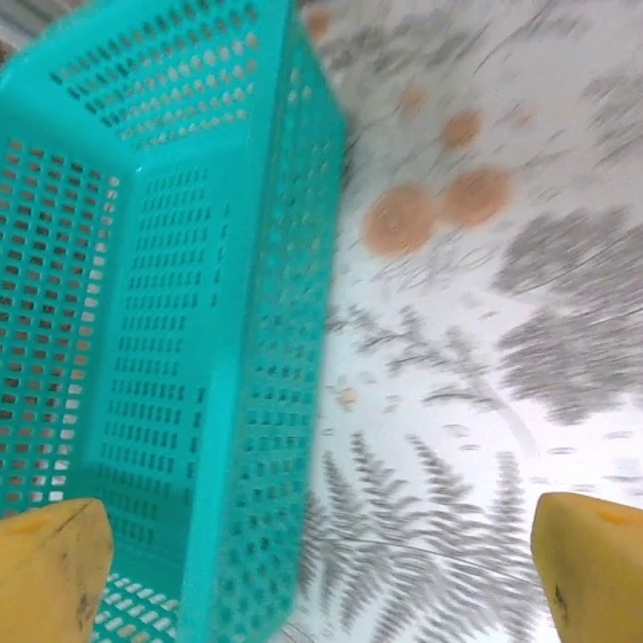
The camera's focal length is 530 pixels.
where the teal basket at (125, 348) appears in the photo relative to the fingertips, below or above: above
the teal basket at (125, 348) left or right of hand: left
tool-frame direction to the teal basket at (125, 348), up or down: down
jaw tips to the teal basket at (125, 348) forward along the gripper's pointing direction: 0.26 m
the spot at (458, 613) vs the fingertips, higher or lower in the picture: lower
